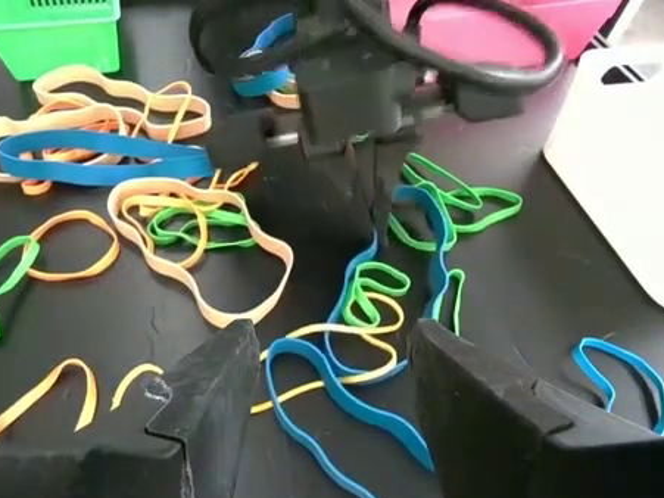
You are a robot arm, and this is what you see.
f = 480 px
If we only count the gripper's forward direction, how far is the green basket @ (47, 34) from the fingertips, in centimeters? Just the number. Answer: 33.4
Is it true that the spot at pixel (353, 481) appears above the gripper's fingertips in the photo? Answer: no
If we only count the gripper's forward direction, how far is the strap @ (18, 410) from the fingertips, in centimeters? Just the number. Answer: 11.1
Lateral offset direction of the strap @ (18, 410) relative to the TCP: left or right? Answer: left
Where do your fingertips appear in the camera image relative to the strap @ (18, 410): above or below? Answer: above
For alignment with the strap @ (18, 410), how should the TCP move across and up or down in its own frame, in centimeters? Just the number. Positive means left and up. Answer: 15.7, -10.6
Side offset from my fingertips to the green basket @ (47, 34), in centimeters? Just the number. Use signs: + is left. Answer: 21.4
